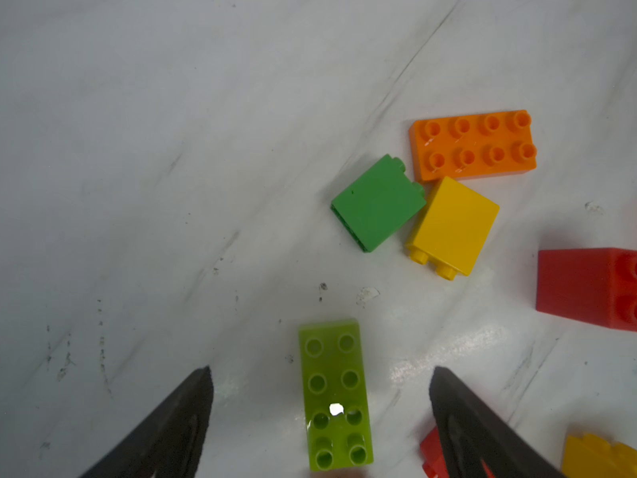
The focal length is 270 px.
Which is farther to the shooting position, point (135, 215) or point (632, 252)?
point (135, 215)

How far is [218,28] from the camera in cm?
15.7

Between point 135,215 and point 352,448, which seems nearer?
point 352,448

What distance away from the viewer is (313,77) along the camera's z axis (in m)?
0.15

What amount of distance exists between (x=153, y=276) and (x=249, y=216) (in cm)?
5.9

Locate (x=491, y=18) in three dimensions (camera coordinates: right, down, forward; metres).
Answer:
(0.104, -0.125, 0.157)

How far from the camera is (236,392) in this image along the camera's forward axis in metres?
0.14

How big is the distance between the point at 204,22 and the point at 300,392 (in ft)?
0.67

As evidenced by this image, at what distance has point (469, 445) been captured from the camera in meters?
0.08

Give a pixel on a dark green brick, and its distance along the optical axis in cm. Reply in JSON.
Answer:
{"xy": [379, 202], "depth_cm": 13.4}

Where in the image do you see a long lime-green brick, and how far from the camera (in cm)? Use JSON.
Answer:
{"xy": [335, 398], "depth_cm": 13.2}

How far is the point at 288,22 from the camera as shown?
15.7 cm

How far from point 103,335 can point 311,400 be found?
0.373ft

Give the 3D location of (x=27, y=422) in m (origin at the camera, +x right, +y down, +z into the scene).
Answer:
(-0.149, 0.088, 0.142)

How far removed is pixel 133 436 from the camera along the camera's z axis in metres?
0.07

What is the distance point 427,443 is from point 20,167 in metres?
0.26

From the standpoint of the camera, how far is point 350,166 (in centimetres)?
15.1

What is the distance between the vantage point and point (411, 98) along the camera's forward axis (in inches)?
6.04
